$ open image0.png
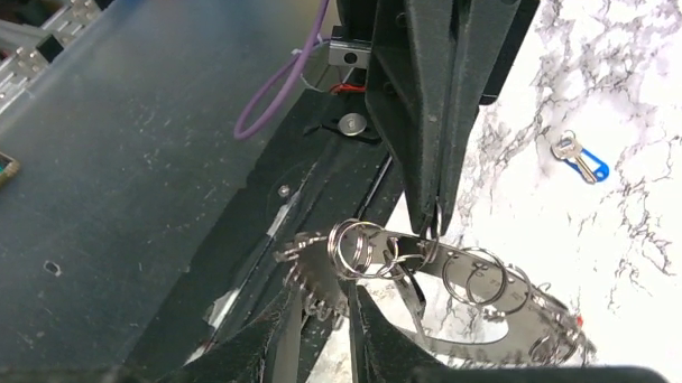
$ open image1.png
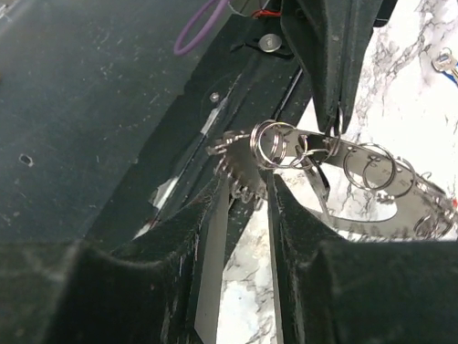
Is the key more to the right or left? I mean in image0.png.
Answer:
Right.
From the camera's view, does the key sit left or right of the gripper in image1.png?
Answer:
Right.
